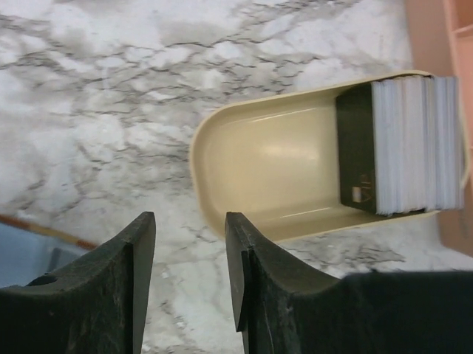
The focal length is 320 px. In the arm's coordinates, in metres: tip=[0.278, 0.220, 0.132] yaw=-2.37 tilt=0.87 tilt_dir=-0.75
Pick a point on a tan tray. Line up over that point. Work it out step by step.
Tan tray: pixel (262, 147)
Going straight down, the gripper lands at: (200, 203)
Offset right in the picture: about 0.048 m
Offset up in the picture: about 0.042 m
Picture right, in the arm's axes = (cos(yaw), sin(yaw)) = (cos(-2.37), sin(-2.37)) = (-0.717, -0.697)
Picture up, in the arm's axes = (-sin(yaw), cos(yaw)) = (0.697, -0.717)
Move = offset right * picture right + offset up * picture up = 0.048 * (-0.717, -0.697) + 0.042 * (0.697, -0.717) = (-0.005, -0.064) m
New position = tip + move = (0.278, 0.220) + (-0.005, -0.064) = (0.273, 0.156) m
Distance to move = sqrt((-0.005)^2 + (-0.064)^2) = 0.064 m
Lined up before moving (within 0.02 m)? 0.064 >= 0.02, so no
